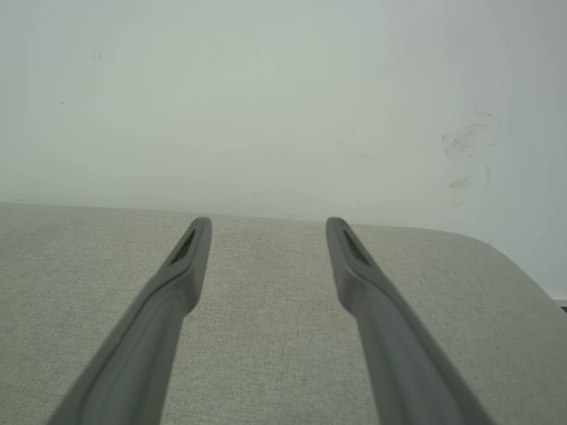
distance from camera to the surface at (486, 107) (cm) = 57
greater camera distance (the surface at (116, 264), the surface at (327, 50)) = surface at (327, 50)
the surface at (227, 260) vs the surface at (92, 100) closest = surface at (227, 260)
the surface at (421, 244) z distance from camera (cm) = 45
